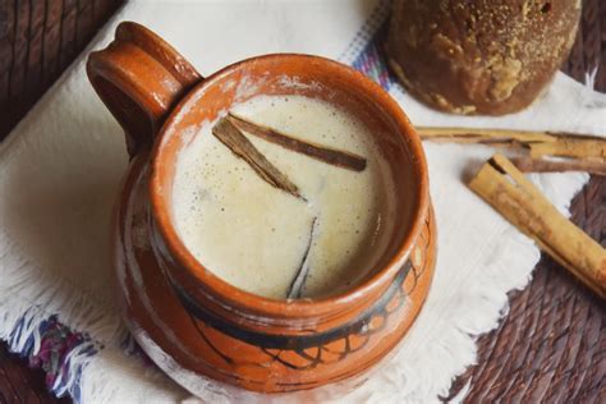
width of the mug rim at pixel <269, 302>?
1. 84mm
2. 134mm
1
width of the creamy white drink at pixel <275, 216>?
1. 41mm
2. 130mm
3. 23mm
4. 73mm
4
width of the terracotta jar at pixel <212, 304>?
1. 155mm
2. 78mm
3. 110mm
3
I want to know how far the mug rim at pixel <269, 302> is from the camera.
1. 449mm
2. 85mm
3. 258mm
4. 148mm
1
